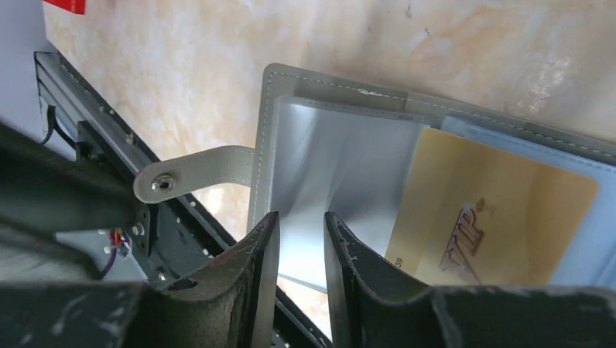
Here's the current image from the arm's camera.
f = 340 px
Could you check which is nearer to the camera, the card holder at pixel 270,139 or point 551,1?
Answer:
point 551,1
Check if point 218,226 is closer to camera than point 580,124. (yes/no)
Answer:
No.
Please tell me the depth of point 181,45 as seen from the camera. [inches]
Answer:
10
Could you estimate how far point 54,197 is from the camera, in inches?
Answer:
4
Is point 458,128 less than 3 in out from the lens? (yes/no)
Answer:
No.
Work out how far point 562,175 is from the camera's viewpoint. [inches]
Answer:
4
